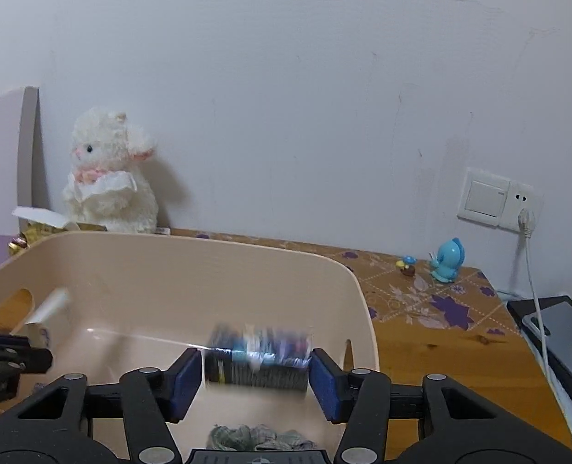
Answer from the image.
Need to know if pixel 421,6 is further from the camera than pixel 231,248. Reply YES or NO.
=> YES.
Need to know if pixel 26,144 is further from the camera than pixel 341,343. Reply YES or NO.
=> YES.
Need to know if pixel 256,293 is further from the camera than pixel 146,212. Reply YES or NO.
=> NO.
